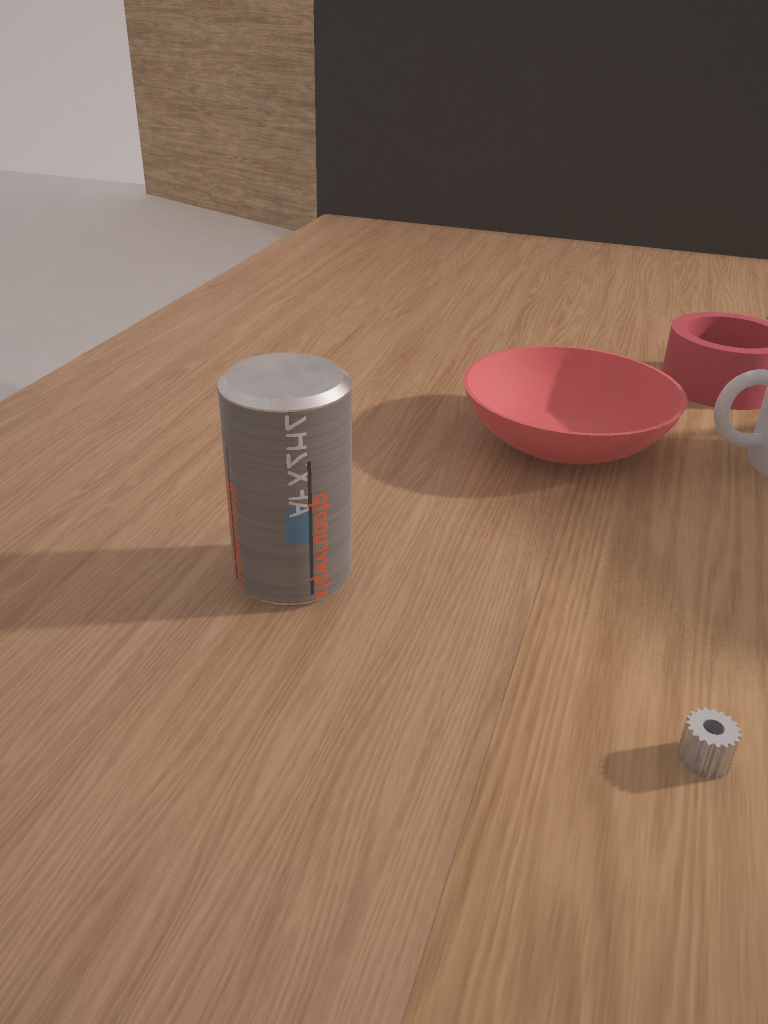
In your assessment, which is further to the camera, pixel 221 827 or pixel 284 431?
pixel 284 431

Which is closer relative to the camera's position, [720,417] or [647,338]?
[720,417]

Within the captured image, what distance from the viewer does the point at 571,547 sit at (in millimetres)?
512

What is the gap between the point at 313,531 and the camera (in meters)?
0.43

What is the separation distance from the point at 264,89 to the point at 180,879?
4.57 m

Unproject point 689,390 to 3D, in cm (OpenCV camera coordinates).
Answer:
(25.1, -10.0, 69.7)

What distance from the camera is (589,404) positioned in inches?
26.17

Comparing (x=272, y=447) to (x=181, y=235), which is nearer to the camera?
(x=272, y=447)

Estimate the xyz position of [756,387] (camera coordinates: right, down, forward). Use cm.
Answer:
(29.7, -9.9, 67.7)

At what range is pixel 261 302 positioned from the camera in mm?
886

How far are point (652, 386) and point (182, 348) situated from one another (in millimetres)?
411

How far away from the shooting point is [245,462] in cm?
41.3

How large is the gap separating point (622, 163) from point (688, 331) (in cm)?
47.7

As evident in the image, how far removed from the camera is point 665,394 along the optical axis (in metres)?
0.62

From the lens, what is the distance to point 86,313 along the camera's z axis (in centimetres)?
333.1

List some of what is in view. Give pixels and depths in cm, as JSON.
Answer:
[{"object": "gear", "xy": [708, 743], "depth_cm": 35.5}]

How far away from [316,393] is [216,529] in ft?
0.51

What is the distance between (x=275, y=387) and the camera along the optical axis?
40.4 centimetres
